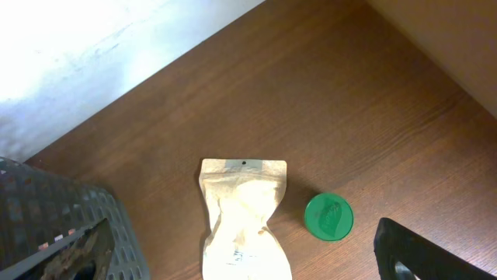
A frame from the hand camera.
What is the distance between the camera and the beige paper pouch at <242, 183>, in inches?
Maybe 16.9 inches.
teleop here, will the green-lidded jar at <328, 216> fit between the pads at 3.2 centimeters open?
Nope.
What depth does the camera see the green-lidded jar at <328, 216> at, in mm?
The depth is 347 millimeters.
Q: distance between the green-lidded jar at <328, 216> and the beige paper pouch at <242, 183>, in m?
~0.150 meters
